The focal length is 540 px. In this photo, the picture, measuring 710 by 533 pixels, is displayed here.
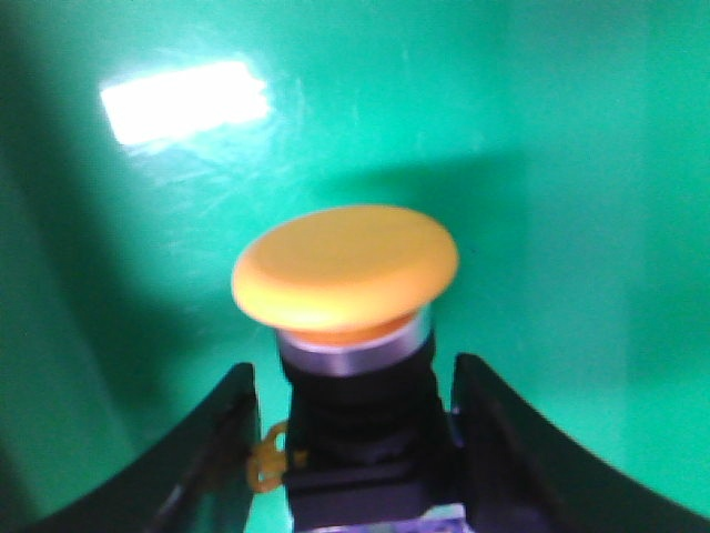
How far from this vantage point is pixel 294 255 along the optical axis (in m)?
0.10

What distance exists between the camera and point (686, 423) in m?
0.17

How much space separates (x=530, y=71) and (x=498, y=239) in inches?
1.73

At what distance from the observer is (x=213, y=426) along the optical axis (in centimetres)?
8.8

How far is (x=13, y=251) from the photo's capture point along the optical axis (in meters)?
0.13

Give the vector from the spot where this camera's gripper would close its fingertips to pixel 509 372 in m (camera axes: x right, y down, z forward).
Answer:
(0.045, 0.004, 0.047)

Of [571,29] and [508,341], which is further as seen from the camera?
[508,341]

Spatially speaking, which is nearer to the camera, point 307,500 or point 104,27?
point 307,500

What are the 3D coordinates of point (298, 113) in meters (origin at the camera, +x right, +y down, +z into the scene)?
(-0.015, -0.035, 0.137)

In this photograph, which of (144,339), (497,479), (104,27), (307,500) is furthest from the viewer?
(144,339)

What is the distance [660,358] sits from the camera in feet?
0.54

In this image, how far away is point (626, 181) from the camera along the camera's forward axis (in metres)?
0.15

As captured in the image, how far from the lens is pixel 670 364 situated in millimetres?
166

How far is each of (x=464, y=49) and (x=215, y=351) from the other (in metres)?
0.10

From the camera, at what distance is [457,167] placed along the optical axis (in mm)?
144

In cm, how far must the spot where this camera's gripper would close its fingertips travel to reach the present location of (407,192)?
5.7

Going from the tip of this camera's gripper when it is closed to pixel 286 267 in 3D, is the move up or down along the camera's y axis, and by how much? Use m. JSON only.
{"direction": "up", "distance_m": 0.030}

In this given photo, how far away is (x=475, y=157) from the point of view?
14.3cm

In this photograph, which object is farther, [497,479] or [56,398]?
[56,398]

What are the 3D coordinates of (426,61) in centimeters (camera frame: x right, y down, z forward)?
(1.7, -4.8, 13.5)

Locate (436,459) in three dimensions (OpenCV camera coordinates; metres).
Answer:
(0.014, 0.037, 0.100)

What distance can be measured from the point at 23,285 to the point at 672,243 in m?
0.17

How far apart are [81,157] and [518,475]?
4.88 inches

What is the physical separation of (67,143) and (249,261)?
2.73 inches

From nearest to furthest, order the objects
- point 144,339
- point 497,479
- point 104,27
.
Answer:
point 497,479, point 104,27, point 144,339

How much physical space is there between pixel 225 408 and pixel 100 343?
2.87 inches

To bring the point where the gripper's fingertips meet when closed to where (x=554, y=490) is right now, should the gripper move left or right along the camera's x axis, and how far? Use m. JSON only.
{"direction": "right", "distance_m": 0.024}
